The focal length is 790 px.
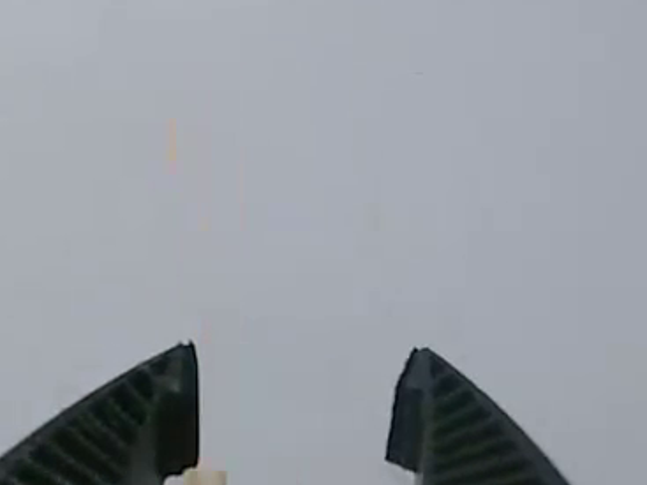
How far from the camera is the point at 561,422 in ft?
1.209

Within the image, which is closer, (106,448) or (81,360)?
(106,448)

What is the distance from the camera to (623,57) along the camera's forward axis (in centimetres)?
34.3

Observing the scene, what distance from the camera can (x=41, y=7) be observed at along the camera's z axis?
430 millimetres

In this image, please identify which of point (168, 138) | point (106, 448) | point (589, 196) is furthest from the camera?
point (168, 138)

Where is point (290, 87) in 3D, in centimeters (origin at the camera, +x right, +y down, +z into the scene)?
(-1.6, -7.7, 38.9)

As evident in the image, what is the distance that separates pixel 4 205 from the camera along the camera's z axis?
446 mm

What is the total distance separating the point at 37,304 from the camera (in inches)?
17.49

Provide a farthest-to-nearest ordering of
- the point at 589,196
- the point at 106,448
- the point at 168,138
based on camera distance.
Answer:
the point at 168,138 → the point at 589,196 → the point at 106,448

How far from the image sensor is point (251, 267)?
1.329ft

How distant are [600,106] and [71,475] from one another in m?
0.308

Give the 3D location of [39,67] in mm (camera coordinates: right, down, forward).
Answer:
(-159, -98, 433)

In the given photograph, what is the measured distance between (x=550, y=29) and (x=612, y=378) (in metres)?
0.153

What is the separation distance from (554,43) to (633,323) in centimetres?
12.5

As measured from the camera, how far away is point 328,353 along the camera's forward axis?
0.398m

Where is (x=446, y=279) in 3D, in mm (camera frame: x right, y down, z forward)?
(57, 17, 377)

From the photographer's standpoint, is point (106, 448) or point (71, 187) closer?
point (106, 448)

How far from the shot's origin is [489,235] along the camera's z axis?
1.209 feet

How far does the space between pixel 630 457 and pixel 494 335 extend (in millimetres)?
74

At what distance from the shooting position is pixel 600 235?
1.164 feet

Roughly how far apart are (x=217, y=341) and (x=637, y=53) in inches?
9.38

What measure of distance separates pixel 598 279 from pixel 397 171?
0.099 meters

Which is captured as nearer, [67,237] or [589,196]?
[589,196]
